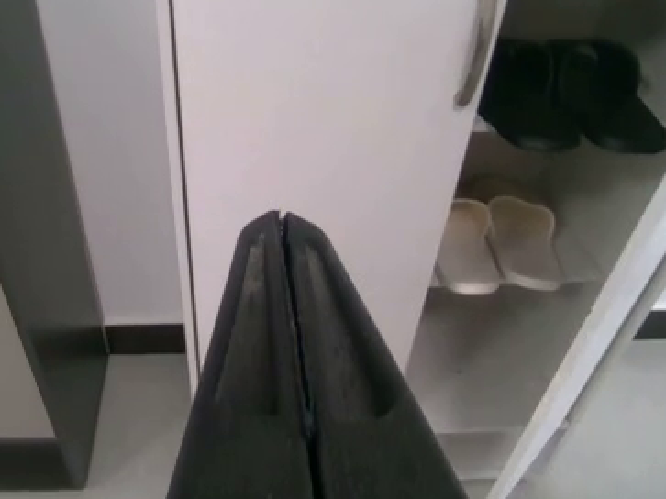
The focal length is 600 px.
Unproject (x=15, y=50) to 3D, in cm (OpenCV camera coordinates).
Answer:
(-29.1, -18.4, 51.6)

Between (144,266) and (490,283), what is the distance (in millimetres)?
455

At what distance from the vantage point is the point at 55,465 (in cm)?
68.7

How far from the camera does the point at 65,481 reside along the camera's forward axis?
2.335 ft

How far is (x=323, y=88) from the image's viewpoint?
0.44 m

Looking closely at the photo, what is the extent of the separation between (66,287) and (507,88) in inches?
20.35

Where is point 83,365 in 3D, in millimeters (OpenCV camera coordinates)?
(-328, 154, 750)

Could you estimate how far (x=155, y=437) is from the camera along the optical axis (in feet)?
2.64

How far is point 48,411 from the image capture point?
2.033 ft

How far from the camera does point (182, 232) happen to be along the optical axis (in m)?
0.49

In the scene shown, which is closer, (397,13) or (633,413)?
(397,13)

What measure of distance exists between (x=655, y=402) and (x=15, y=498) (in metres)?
0.91

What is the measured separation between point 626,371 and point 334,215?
0.69 meters

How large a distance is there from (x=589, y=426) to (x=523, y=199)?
1.215ft

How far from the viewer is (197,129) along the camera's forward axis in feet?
1.43

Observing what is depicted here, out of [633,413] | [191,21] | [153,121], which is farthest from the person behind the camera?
[633,413]

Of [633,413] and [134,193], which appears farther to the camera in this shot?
[633,413]

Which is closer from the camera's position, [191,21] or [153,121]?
[191,21]

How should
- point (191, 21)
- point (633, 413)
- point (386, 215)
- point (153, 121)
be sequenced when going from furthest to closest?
1. point (633, 413)
2. point (153, 121)
3. point (386, 215)
4. point (191, 21)

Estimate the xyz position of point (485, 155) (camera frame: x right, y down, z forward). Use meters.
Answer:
(0.183, -0.117, 0.787)

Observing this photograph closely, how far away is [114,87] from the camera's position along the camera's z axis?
0.64 metres

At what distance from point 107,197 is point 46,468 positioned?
0.35 metres

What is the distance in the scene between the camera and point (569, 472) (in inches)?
33.70
